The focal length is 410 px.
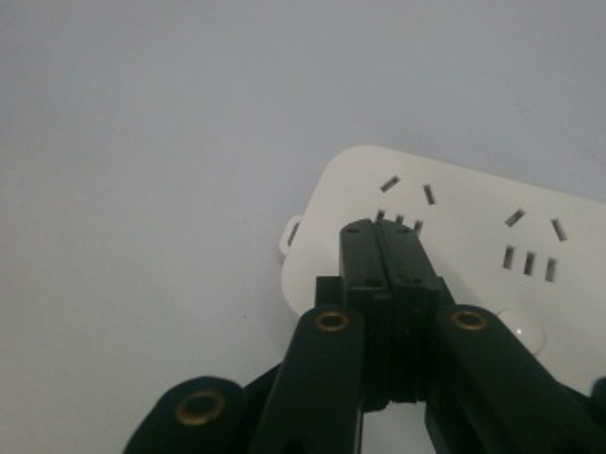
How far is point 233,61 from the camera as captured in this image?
0.219 m

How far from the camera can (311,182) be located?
181 millimetres

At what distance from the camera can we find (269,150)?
19.1 cm

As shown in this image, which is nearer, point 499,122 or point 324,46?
point 499,122

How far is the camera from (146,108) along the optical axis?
21.2cm

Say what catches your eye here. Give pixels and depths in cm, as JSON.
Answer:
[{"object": "strip", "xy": [591, 235], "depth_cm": 12.3}]

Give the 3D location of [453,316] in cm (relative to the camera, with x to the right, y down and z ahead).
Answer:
(2.6, 1.5, 6.9)

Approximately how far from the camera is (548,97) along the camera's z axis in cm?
18.4

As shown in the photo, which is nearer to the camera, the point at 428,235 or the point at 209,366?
the point at 428,235

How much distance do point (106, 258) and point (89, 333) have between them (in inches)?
1.24

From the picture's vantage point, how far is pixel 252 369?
151mm

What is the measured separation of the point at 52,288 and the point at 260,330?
0.296 feet

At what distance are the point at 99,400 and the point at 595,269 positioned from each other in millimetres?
173

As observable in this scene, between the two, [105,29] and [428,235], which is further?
[105,29]

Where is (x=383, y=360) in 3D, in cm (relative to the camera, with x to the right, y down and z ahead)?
(1.5, 2.4, 7.4)

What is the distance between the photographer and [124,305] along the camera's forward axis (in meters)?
0.168

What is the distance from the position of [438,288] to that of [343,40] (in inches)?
7.08

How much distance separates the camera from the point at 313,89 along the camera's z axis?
8.02 inches
